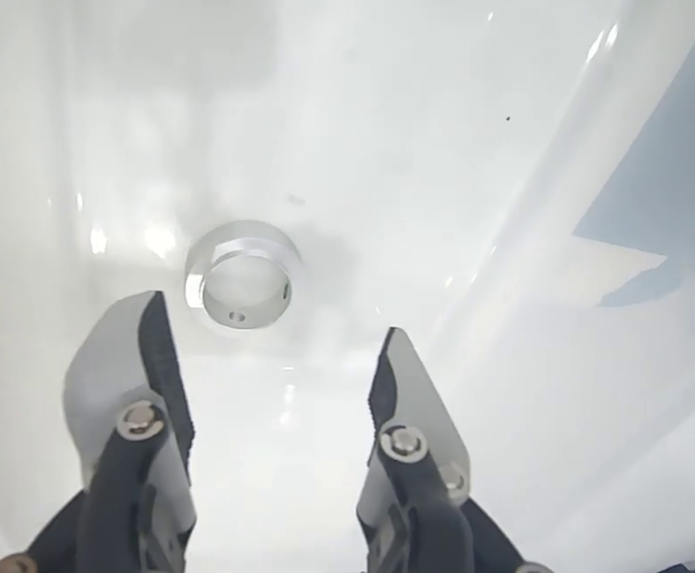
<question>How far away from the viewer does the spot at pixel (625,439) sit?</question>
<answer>0.368m</answer>
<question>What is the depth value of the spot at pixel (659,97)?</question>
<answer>0.183m</answer>
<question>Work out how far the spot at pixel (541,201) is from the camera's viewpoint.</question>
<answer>0.193m</answer>
